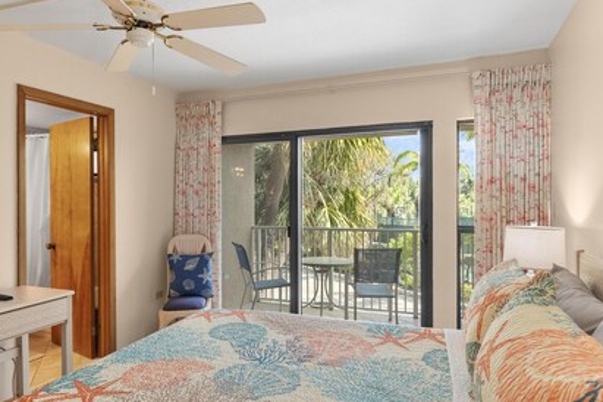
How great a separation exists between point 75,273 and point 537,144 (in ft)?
14.0

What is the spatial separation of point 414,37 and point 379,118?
3.13 feet

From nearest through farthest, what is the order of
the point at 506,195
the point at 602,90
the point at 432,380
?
the point at 432,380, the point at 602,90, the point at 506,195

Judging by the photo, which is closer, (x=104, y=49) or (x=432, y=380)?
(x=432, y=380)

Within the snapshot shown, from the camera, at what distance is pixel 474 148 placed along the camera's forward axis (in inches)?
149

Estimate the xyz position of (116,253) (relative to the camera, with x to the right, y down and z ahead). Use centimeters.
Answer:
(-177, 50, 392)

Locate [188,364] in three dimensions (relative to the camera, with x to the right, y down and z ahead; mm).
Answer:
(-506, 729, 1832)

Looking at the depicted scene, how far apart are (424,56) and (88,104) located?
2.93 metres

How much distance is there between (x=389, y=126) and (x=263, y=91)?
1.36 m

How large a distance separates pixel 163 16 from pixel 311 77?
7.64 feet

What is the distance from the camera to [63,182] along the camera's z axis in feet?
13.5

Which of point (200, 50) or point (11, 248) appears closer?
point (200, 50)

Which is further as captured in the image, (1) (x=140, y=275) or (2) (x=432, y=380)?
(1) (x=140, y=275)

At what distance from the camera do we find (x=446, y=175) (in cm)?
385

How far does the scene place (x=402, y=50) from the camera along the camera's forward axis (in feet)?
11.5

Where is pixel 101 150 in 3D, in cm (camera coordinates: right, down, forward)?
(-187, -47, 385)

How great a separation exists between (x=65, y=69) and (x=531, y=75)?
3.81 metres

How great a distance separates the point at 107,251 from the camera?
151 inches

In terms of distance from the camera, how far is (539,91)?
3.52 meters

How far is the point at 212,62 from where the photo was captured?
8.25 ft

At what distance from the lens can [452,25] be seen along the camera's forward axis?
3.04 m

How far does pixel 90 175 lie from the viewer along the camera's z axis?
152 inches

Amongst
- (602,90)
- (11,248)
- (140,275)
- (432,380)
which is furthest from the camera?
(140,275)
